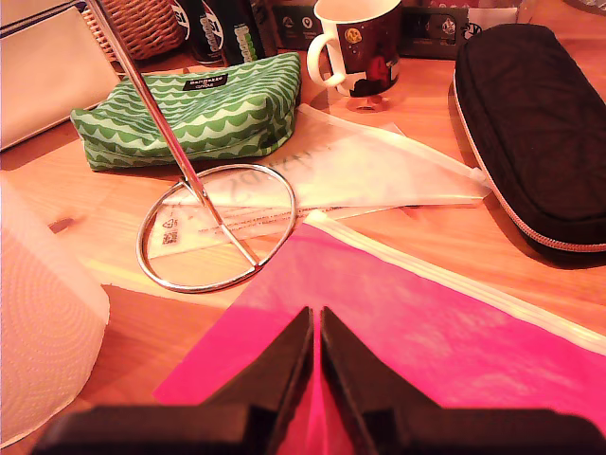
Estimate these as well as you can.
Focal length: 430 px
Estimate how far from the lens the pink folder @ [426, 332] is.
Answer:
roughly 26.3 cm
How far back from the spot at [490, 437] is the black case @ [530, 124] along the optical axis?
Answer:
roughly 25.1 cm
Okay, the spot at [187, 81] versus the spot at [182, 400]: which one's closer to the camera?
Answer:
the spot at [182, 400]
